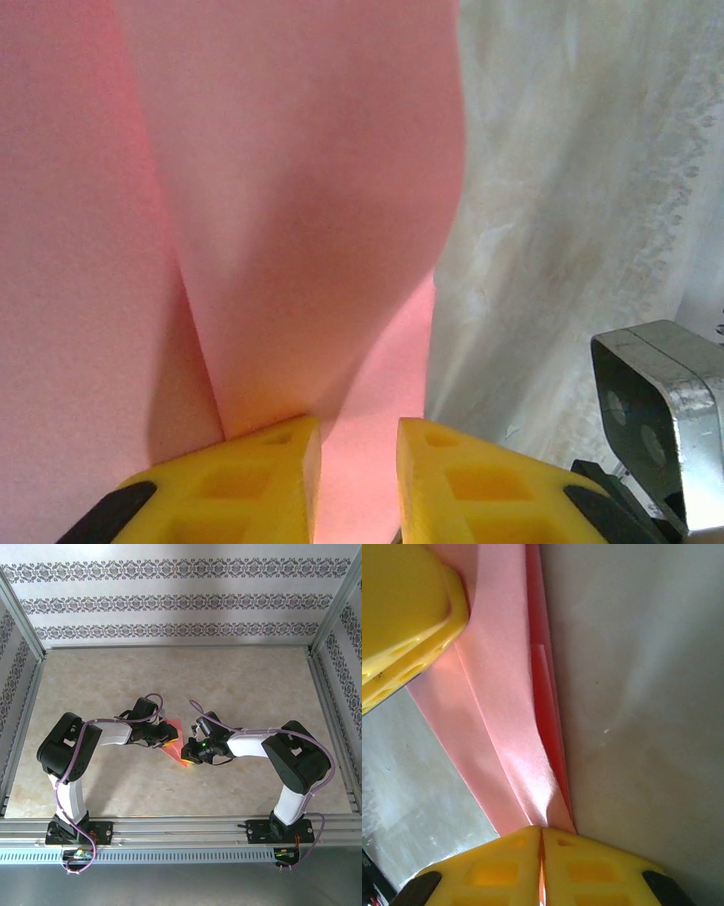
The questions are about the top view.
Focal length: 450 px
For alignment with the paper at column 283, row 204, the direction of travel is left.
